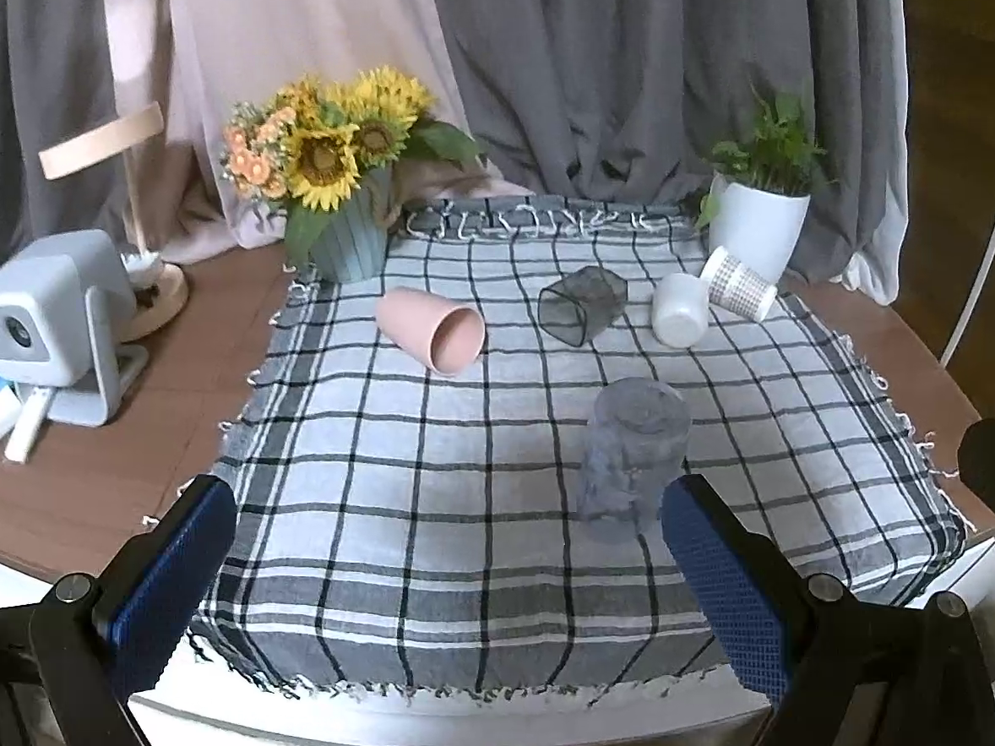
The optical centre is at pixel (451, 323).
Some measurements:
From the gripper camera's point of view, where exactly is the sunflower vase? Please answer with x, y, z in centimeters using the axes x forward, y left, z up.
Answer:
52.7, 10.8, 15.9
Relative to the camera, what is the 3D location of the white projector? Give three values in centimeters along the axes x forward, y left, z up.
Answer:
39.1, 38.1, 0.7
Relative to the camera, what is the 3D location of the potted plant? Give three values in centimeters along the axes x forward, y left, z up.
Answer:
54.1, -38.9, 15.4
